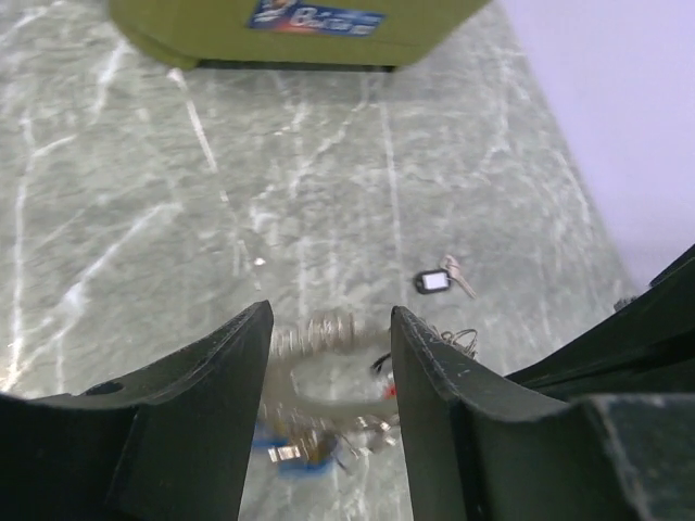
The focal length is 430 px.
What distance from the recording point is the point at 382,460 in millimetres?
326

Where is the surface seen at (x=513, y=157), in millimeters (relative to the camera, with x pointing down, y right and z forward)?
(-144, 228, 578)

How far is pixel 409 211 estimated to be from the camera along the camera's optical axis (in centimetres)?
43.0

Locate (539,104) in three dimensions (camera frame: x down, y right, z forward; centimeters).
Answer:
(-25.5, 31.0, 67.7)

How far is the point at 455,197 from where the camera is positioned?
0.479m

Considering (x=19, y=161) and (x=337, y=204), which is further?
(x=337, y=204)

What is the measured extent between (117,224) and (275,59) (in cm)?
19.2

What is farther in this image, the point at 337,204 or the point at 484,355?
the point at 484,355

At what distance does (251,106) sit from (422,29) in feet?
0.594

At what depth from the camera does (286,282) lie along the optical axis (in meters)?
0.328

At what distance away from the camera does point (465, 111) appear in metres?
0.549

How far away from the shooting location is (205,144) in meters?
0.327

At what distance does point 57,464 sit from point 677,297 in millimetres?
172

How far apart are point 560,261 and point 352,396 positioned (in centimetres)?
38.2

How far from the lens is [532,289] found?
50.7cm

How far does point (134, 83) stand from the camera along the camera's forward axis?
0.310 meters

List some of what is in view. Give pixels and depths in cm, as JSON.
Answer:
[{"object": "little key", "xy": [434, 283], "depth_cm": 41.2}]

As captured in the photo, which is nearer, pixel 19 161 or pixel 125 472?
pixel 125 472
